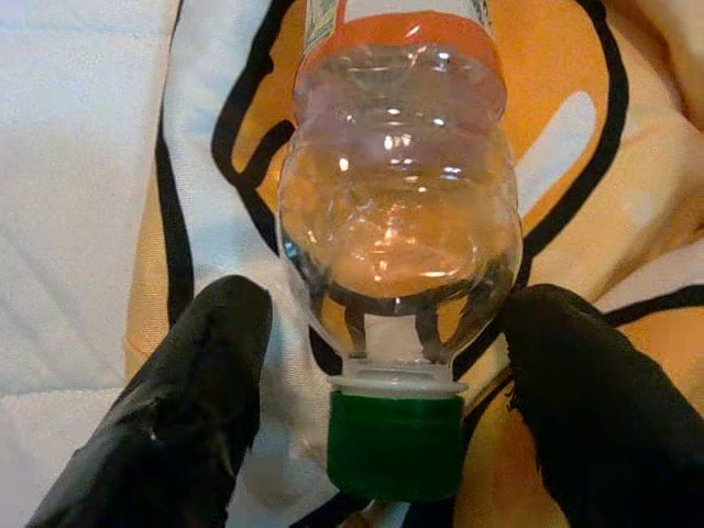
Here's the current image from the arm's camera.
the green cap length estimate - 1in
the green cap depth estimate - 3in
